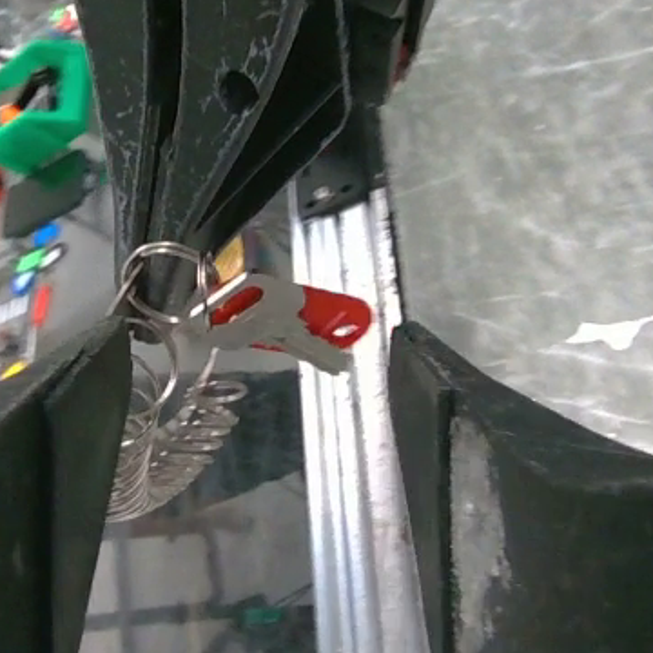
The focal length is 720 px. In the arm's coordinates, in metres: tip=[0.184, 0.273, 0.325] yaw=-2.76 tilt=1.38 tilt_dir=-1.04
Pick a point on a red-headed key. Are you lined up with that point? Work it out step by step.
Red-headed key: pixel (307, 318)
Going straight down, the gripper lands at: (650, 480)
Offset right in the picture ≈ -0.004 m
Offset up in the picture ≈ 0.008 m
Picture right, in the arm's axes = (cos(yaw), sin(yaw)) = (cos(-2.76), sin(-2.76)) = (-0.928, -0.372)
Picture up, in the arm's axes = (-sin(yaw), cos(yaw)) = (0.372, -0.928)
Move = offset right × picture right + offset up × picture up = -0.004 × (-0.928, -0.372) + 0.008 × (0.372, -0.928) = (0.007, -0.006) m
Target = tip + move = (0.184, 0.273) + (0.007, -0.006) = (0.191, 0.267) m
Length of the move = √(0.007² + (-0.006)²) = 0.009 m
Lined up (within 0.02 m)? 0.009 < 0.02, so yes
